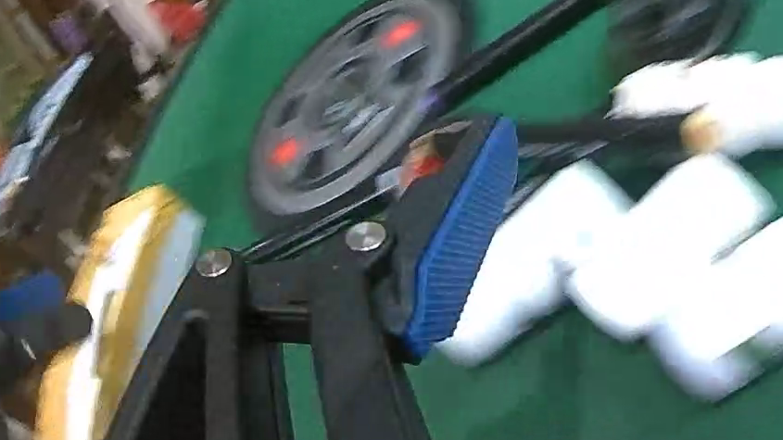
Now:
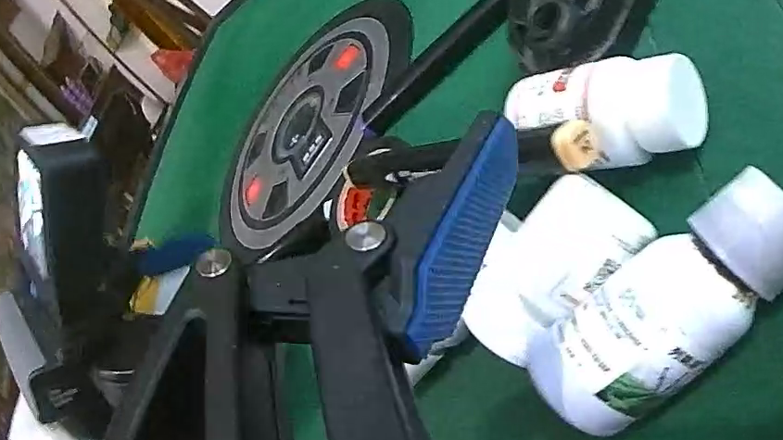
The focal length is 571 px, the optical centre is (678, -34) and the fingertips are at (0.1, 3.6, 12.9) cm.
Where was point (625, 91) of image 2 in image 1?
[744, 87]
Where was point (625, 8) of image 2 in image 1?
[727, 16]
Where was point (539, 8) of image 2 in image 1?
[646, 6]
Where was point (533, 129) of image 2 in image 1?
[651, 117]
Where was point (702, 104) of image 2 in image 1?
out of view
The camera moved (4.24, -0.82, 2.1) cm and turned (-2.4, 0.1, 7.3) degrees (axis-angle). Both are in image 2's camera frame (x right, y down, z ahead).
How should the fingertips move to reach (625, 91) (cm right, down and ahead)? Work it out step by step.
Same point in image 1: (744, 87)
Lens distortion: small
Without the rotation = (744, 87) rotated by (2.4, -0.1, -7.3) degrees = (756, 53)
Parallax in x = 756 - 625 = 131 px
Pixels from centre = 756 - 678 = 78 px
Depth = (focal length * move right - pixels from centre * move ahead) / parallax = (571 * 4.24 - 78 * 2.1) / 131 = (2421.04 - 163.8) / 131 = 2257.24 / 131 = 17.2 cm
Right of the camera = (x - centre x) * depth / focal length = (625 - 678) * 17.2 / 571 = -1.6 cm
Down from the camera = (y - centre y) * depth / focal length = (91 - (-34)) * 17.2 / 571 = 3.8 cm
From the fingertips = (right, down, depth) - fingertips = (-1.6, 3.8, 17.2) - (0.1, 3.6, 12.9) = (-1.7, 0.2, 4.3) cm
Between the fingers? no
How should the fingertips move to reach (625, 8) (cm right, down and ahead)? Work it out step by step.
Same point in image 1: (727, 16)
Lens distortion: small
Without the rotation = (727, 16) rotated by (2.4, -0.1, -7.3) degrees = (730, -15)
Parallax in x = 730 - 625 = 105 px
Pixels from centre = 730 - 678 = 52 px
Depth = (focal length * move right - pixels from centre * move ahead) / parallax = (571 * 4.24 - 52 * 2.1) / 105 = (2421.04 - 109.2) / 105 = 2311.84 / 105 = 22.0 cm
Right of the camera = (x - centre x) * depth / focal length = (625 - 678) * 22.0 / 571 = -2.0 cm
Down from the camera = (y - centre y) * depth / focal length = (8 - (-34)) * 22.0 / 571 = 1.6 cm
From the fingertips = (right, down, depth) - fingertips = (-2.0, 1.6, 22.0) - (0.1, 3.6, 12.9) = (-2.1, -2.0, 9.1) cm
Between the fingers? no
